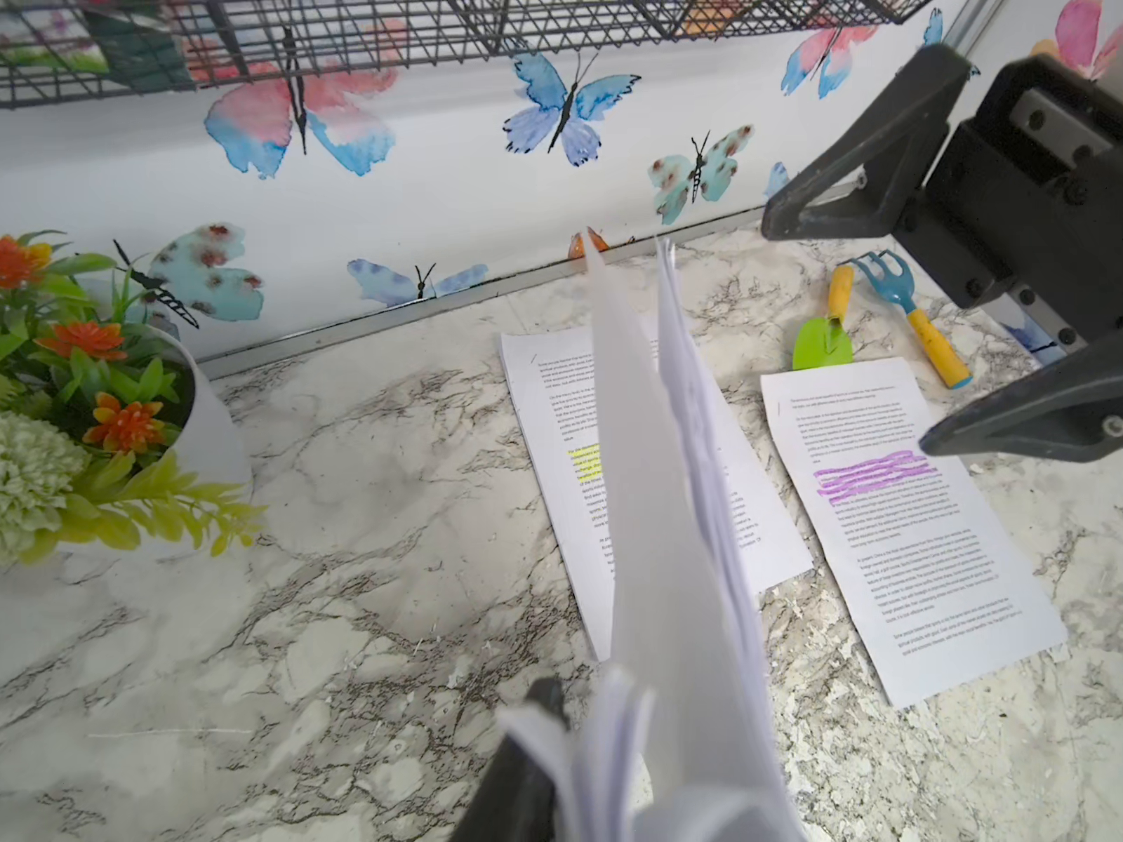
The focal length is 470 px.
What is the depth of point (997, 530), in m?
0.479
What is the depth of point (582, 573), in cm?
38.5
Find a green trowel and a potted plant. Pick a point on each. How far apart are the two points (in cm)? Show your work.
Green trowel: pixel (822, 346), depth ≈ 52.7 cm
Potted plant: pixel (83, 433), depth ≈ 24.1 cm
Offset across the image ≈ 51.4 cm
Depth offset = 52.7 - 24.1 = 28.6 cm
Distance = √(offset across the image² + depth offset²) = √(51.4² + 28.6²) = 58.8 cm
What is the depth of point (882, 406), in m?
0.530
